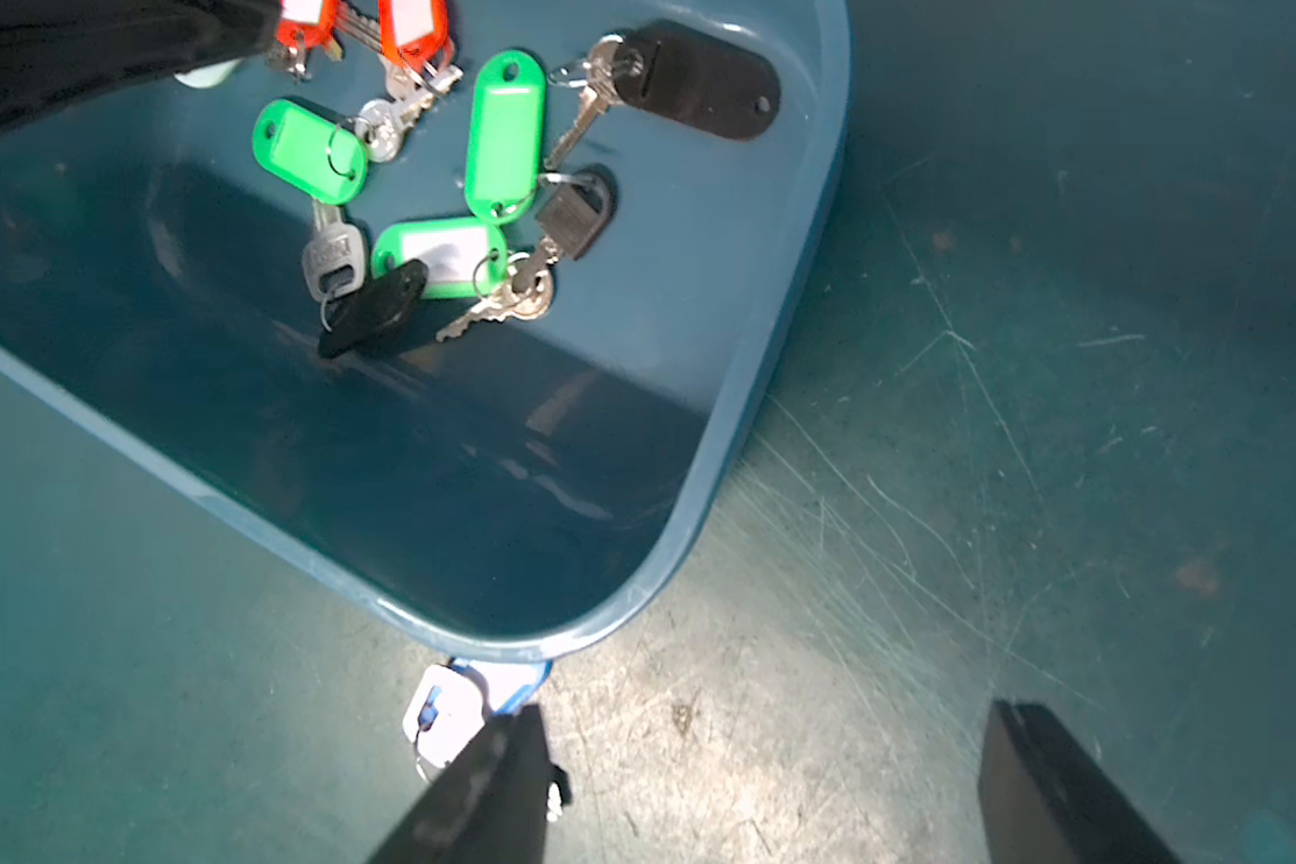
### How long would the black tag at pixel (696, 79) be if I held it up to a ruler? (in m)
Approx. 0.049 m.

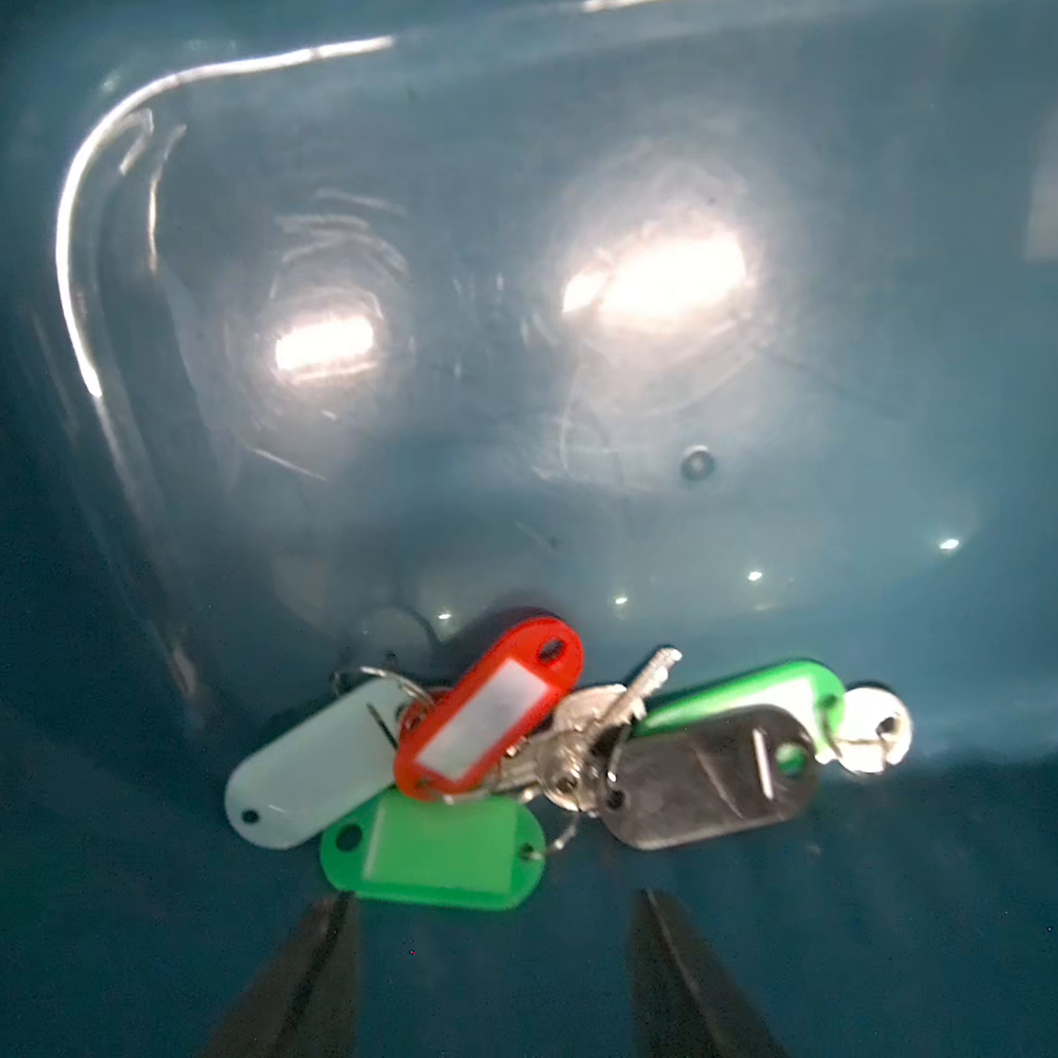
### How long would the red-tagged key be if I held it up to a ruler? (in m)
Approx. 0.051 m.

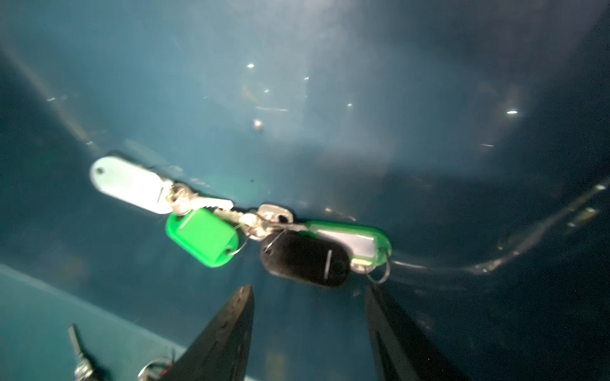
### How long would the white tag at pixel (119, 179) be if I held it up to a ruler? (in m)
Approx. 0.051 m.

